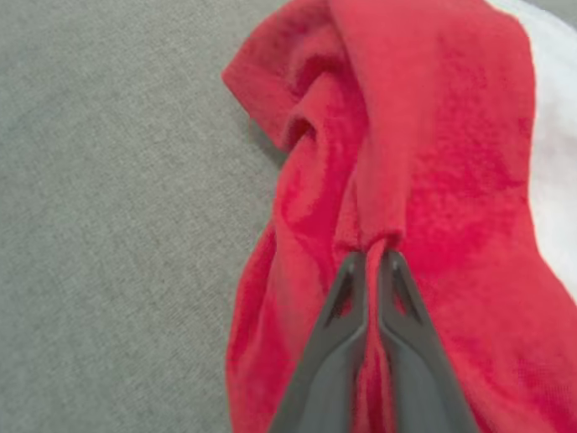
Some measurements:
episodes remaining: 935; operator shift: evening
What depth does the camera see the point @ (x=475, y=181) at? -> 12.1 centimetres.
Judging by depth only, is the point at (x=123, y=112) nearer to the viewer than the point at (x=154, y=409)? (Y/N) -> N.
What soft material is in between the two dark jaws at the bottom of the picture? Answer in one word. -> Cloth
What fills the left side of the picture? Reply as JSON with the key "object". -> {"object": "flat grey surface"}
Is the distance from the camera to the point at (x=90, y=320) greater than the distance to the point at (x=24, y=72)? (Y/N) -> N.
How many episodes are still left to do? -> There are 935 episodes remaining.
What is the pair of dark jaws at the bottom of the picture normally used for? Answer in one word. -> Gripping
